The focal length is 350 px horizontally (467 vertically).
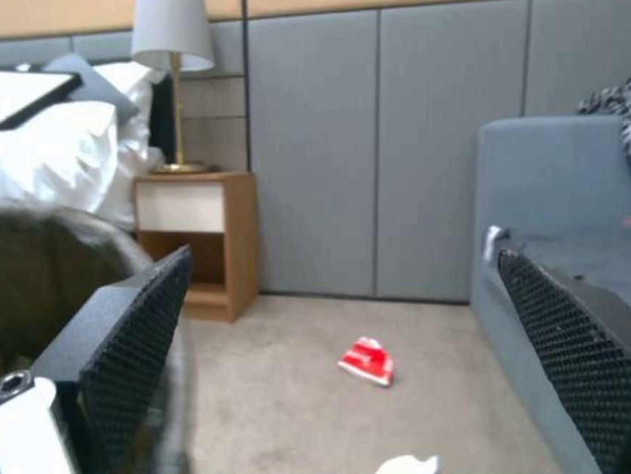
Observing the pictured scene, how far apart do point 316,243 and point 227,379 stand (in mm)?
702

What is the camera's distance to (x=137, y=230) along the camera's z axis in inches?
53.51

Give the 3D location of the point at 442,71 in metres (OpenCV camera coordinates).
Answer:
(0.499, -0.485, 1.373)

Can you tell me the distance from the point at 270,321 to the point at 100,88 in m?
0.89

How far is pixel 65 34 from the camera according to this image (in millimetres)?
1634

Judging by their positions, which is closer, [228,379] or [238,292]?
[228,379]

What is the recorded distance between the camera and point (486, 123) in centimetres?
137.2

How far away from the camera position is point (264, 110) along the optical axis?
1542 millimetres

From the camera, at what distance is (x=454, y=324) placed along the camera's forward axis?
134.4 centimetres

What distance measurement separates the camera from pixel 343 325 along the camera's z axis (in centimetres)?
135.7

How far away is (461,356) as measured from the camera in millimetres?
1124

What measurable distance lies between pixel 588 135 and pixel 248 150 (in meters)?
1.29

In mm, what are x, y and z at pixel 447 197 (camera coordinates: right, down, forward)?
(548, -121, 1450)

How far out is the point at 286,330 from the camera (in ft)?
4.32

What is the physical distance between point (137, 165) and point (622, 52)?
1.81m

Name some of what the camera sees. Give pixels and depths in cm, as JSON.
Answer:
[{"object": "red wrapper", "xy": [367, 360], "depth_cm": 103.0}]
